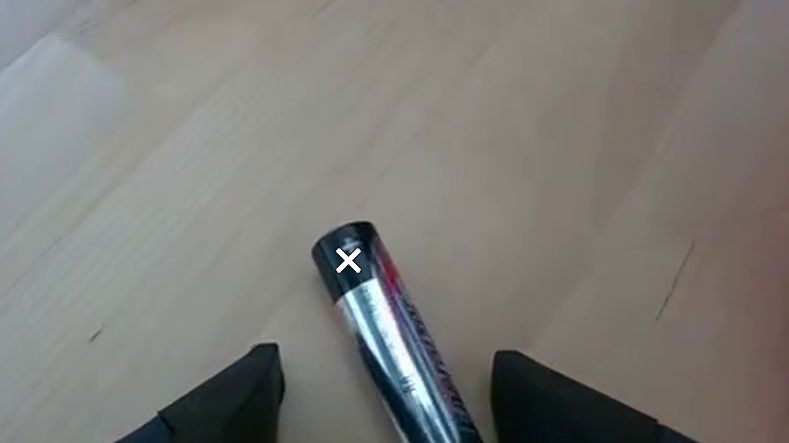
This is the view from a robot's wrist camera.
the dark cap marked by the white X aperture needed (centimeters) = 1.1
